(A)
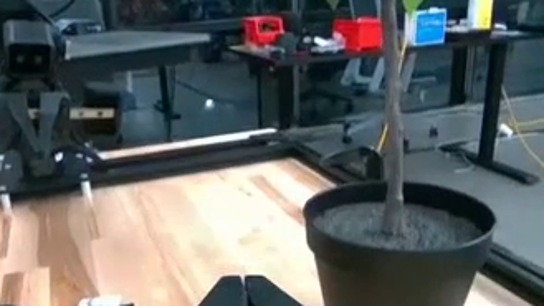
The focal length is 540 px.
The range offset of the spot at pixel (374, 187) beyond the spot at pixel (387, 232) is 5.8 centimeters.
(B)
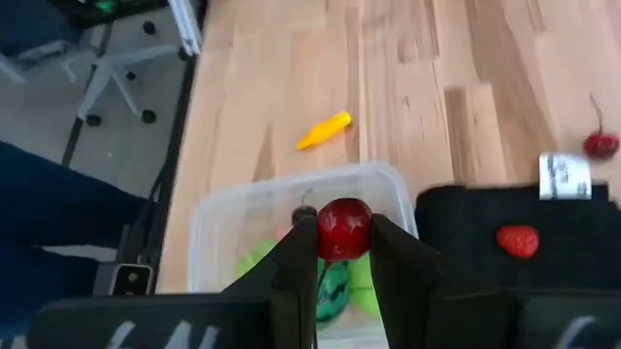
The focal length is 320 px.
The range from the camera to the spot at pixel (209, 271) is 32.1 centimeters.
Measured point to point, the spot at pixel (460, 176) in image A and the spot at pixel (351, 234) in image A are 310.7 centimeters apart.
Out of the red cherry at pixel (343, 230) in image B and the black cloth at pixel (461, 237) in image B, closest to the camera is the red cherry.
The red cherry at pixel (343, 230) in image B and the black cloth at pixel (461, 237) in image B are 19.1 centimeters apart.
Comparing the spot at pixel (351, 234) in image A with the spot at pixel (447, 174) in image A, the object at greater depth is the spot at pixel (447, 174) in image A.
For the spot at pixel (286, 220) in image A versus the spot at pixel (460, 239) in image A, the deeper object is the spot at pixel (286, 220) in image A.
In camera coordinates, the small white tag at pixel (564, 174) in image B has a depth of 26.3 centimeters.
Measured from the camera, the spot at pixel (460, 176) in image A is 330.2 centimeters away.
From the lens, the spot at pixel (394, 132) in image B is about 32.4 centimeters away.
